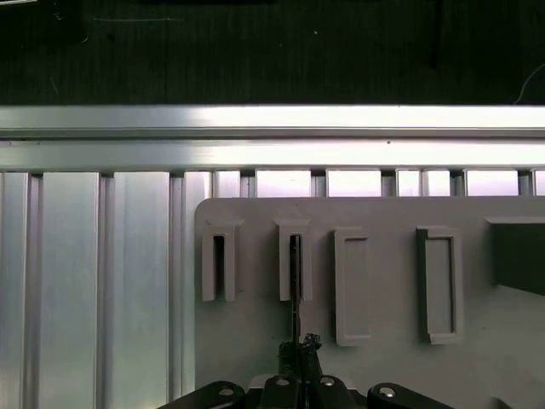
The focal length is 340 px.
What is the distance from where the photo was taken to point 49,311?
0.182 m

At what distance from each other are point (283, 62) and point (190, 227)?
0.912 m

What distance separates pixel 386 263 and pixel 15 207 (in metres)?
0.204

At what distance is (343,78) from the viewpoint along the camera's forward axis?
0.986 meters

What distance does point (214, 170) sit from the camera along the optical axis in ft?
0.614

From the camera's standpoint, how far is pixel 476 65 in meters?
1.006

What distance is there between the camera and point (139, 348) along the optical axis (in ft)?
0.598

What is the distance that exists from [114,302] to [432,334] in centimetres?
16.8

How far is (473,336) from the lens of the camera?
0.180 meters

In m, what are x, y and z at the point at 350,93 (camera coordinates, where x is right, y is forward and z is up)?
(0.232, 0.985, 0.339)

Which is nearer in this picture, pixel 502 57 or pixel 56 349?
pixel 56 349

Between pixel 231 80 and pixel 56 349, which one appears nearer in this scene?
pixel 56 349

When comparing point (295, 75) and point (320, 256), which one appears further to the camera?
point (295, 75)

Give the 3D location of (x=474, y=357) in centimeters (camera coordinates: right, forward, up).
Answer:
(11.0, 18.0, -8.0)

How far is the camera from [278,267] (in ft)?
0.588

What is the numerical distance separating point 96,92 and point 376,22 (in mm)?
851

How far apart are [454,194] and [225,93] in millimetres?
882

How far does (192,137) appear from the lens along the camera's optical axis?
18.7 cm

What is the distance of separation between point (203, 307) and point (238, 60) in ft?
3.068

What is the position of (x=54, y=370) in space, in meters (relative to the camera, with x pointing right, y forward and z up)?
(-0.117, 0.181, -0.087)

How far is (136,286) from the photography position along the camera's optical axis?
18.3 cm
